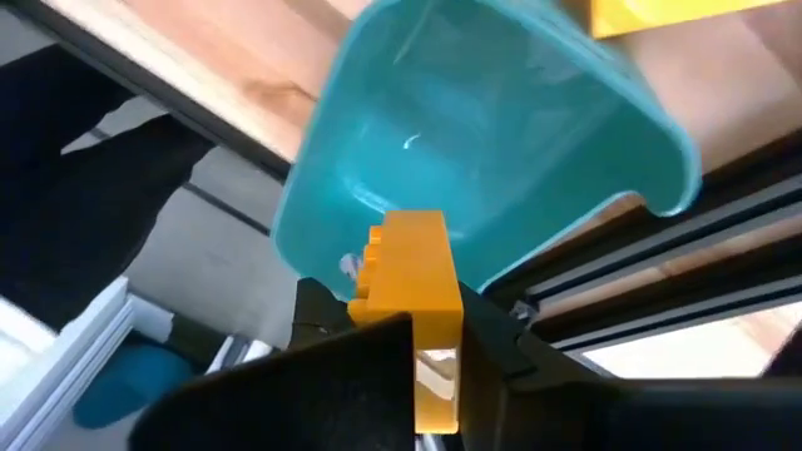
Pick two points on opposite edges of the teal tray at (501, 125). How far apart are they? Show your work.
Real size ≈ 11.2 cm
Edge pixels: (299, 153), (684, 132)
Size in the image = √((684 - 299)² + (153 - 132)²) = 386 px
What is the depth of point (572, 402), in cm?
4.1
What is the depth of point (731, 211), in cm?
16.2
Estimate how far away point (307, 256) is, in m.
0.199
